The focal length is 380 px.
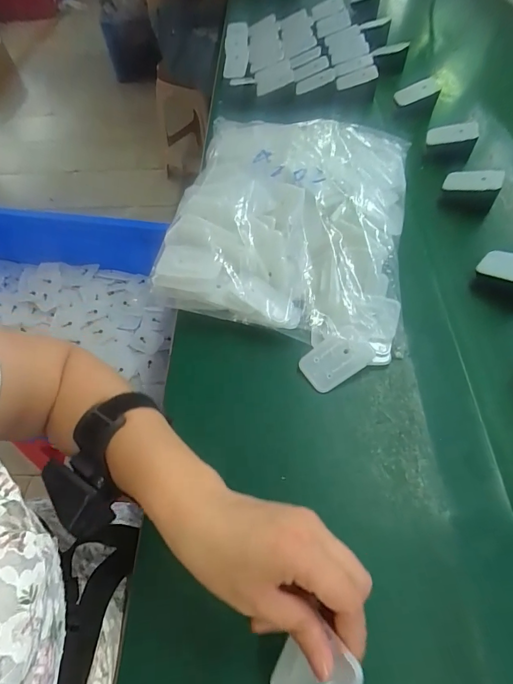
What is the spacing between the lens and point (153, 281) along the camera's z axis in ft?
1.326

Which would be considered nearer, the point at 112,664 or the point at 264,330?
the point at 112,664

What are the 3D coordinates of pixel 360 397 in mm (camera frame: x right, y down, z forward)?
(99, 53, 362)

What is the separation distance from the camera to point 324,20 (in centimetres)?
67.7

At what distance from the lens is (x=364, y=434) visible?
1.127 feet

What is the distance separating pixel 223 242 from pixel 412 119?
46.6 cm

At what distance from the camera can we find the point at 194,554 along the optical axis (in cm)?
21.6

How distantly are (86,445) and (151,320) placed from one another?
46.5cm

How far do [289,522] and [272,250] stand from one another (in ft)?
0.915

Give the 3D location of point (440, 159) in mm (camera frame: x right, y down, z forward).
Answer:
(253, -252, 528)

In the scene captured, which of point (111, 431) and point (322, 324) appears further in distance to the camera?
point (322, 324)

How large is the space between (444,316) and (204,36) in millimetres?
1026

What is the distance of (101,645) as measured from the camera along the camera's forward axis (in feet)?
0.904

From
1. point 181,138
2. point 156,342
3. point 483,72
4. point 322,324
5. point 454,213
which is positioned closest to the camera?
point 322,324

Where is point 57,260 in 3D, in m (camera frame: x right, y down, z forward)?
(-0.410, -0.169, 0.789)

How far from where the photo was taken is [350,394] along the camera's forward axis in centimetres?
36.6

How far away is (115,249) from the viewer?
28.97 inches

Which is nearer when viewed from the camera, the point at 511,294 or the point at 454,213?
the point at 511,294

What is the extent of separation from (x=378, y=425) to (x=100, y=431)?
0.769 feet

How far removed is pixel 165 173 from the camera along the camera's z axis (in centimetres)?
167.6

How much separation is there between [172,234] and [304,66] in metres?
0.416

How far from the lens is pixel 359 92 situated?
63.8cm

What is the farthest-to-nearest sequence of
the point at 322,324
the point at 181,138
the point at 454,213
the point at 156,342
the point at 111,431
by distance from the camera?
the point at 181,138, the point at 156,342, the point at 454,213, the point at 322,324, the point at 111,431
